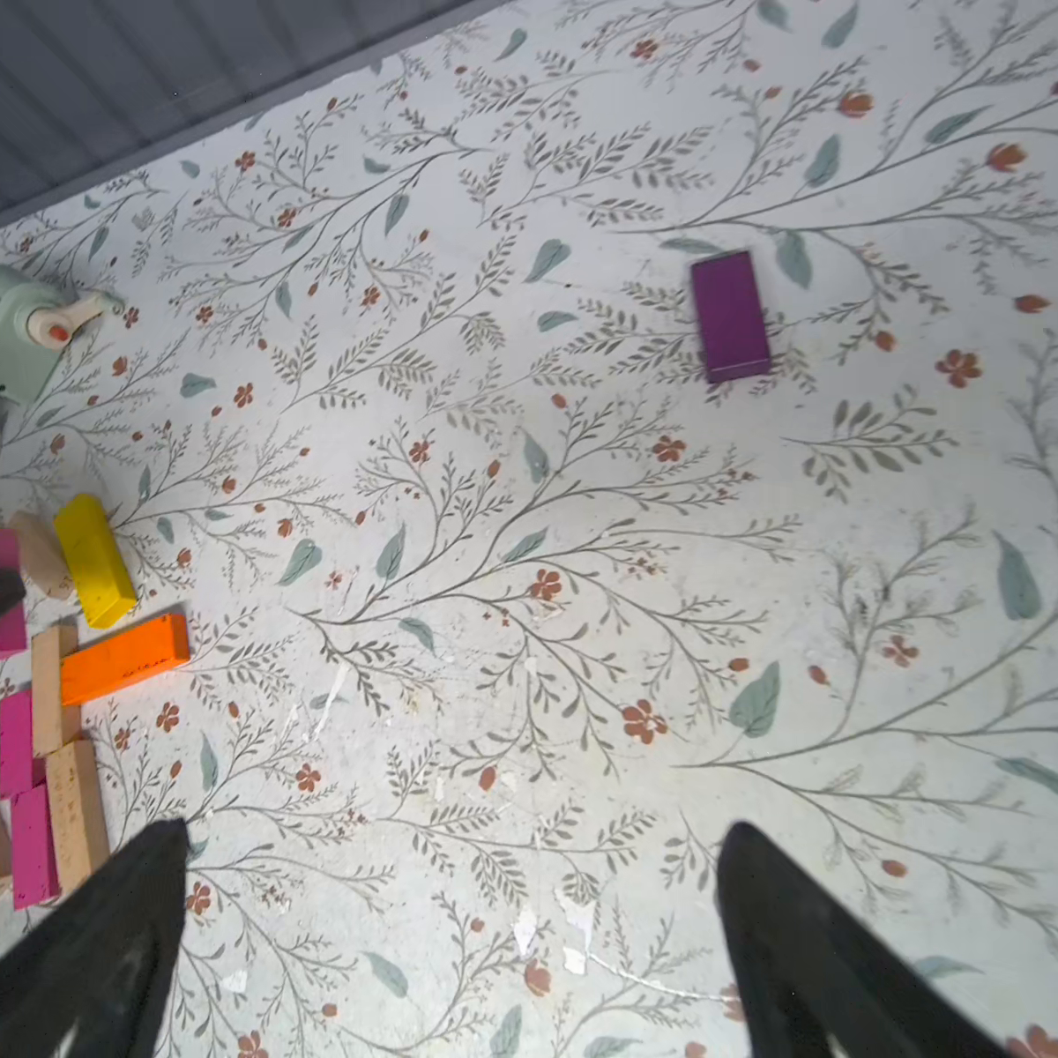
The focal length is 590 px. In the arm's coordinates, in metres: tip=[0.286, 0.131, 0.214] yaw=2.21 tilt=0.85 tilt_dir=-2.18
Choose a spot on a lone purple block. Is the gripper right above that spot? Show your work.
Lone purple block: at (730, 317)
Spot straight below the gripper: (603, 778)
Gap right in the picture ~ 0.079 m
Gap up in the picture ~ 0.204 m
Picture right, in the arm's axes = (cos(yaw), sin(yaw)) = (cos(2.21), sin(2.21)) = (-0.597, 0.803)
Picture up, in the arm's axes = (-sin(yaw), cos(yaw)) = (-0.803, -0.597)
Move = gap right * picture right + gap up * picture up = 0.079 * (-0.597, 0.803) + 0.204 * (-0.803, -0.597) = (-0.211, -0.058) m
Target = tip + move = (0.286, 0.131) + (-0.211, -0.058) = (0.075, 0.073) m
Length of the move = sqrt((-0.211)**2 + (-0.058)**2) = 0.219 m
Lined up (within 0.02 m)? 0.219 >= 0.02, so no
